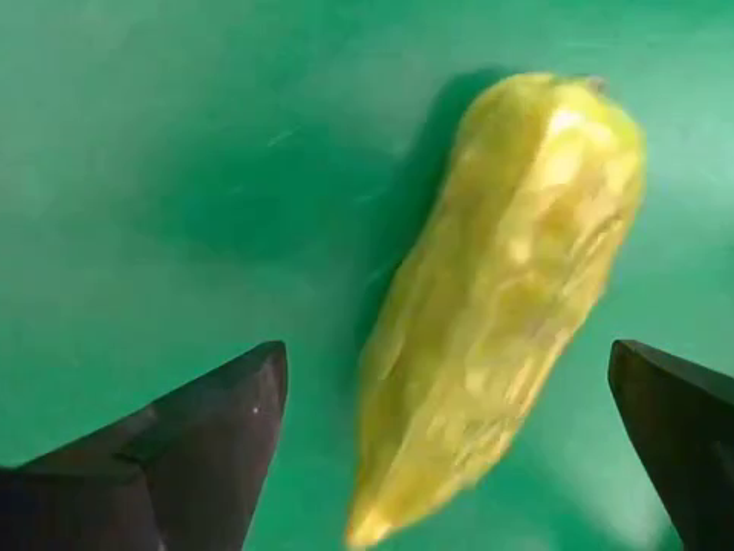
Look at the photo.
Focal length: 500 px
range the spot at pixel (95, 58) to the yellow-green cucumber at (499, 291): 0.107 meters
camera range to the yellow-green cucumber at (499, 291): 0.112 meters
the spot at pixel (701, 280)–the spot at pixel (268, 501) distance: 0.170 meters
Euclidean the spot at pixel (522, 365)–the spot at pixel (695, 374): 0.046 meters
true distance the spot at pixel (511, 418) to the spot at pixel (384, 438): 0.035 meters
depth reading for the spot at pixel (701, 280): 0.162 meters
